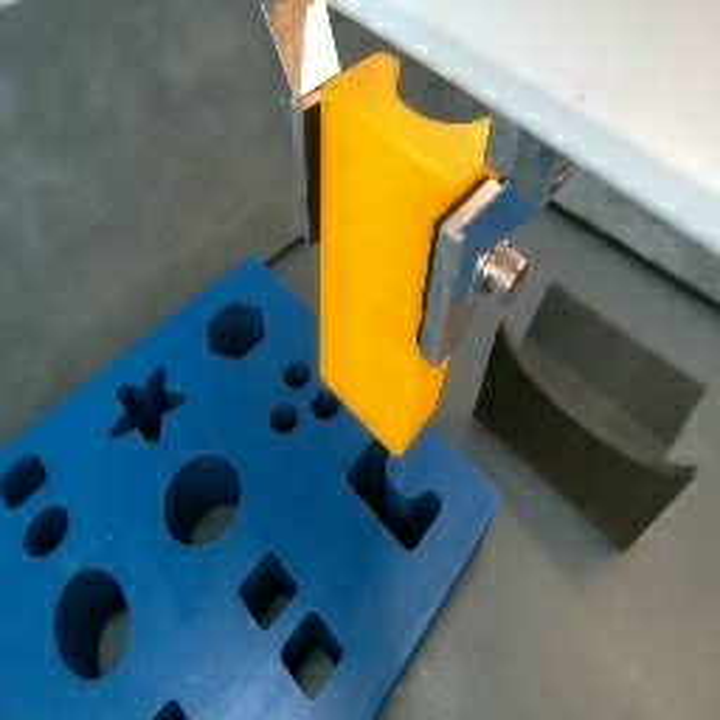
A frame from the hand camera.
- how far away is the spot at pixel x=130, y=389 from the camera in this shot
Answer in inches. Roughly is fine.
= 11
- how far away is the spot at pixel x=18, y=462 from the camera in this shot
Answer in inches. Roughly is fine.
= 10
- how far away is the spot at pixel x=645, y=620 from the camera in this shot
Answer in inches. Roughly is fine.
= 10
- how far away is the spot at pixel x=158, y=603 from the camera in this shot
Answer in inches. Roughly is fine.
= 9
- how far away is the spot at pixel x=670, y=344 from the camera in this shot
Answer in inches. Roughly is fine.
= 15
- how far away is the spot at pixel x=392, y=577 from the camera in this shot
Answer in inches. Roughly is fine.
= 9
